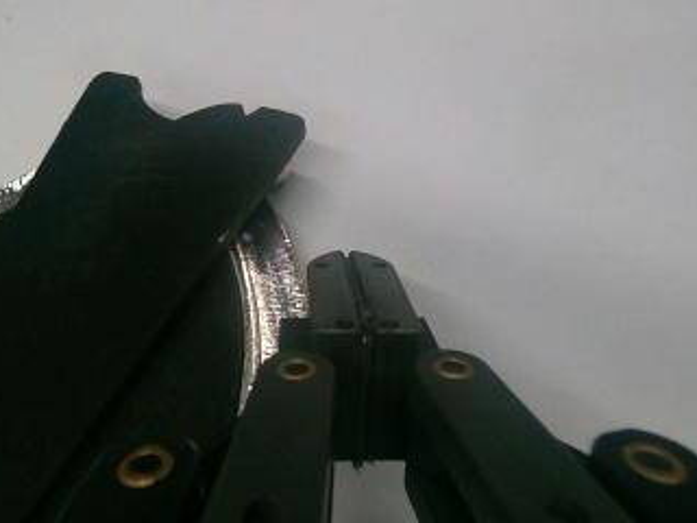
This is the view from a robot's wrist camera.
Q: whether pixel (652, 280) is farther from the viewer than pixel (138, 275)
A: yep
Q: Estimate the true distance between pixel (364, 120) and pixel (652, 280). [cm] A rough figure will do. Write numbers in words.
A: nine centimetres
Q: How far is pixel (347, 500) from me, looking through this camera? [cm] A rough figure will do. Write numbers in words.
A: nine centimetres
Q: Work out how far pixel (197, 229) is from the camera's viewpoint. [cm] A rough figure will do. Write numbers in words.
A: ten centimetres
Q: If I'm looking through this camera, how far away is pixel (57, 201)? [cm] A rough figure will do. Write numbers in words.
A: eleven centimetres
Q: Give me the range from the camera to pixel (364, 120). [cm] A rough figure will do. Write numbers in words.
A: fifteen centimetres
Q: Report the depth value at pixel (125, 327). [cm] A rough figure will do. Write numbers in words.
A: nine centimetres
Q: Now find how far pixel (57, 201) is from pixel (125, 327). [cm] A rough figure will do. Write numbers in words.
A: four centimetres
